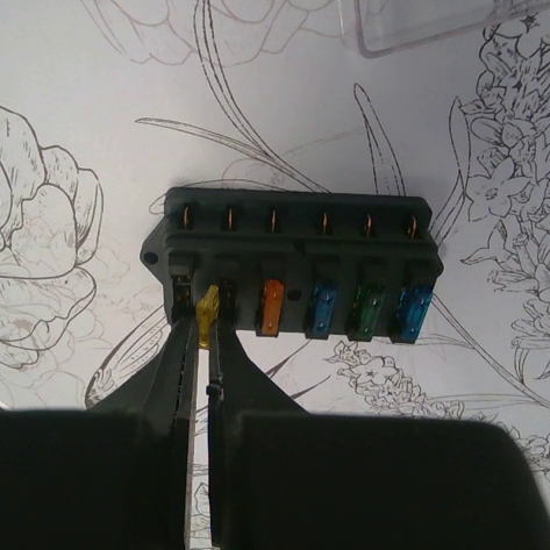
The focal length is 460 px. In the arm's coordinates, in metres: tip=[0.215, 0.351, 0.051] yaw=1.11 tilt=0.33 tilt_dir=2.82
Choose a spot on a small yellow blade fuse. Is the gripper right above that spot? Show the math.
Small yellow blade fuse: pixel (208, 306)
Spot straight below the gripper: (194, 303)
Error right in the picture ≈ 0.006 m
Error up in the picture ≈ 0.010 m
Picture right, in the arm's axes = (cos(yaw), sin(yaw)) = (cos(1.11), sin(1.11)) = (0.445, 0.896)
Picture up, in the arm's axes = (-sin(yaw), cos(yaw)) = (-0.896, 0.445)
Move = error right × picture right + error up × picture up = 0.006 × (0.445, 0.896) + 0.010 × (-0.896, 0.445) = (-0.006, 0.010) m
New position = tip + move = (0.215, 0.351) + (-0.006, 0.010) = (0.209, 0.361) m
Length of the move = √((-0.006)² + 0.010²) = 0.012 m
Lined up (within 0.02 m)? 0.012 < 0.02, so yes
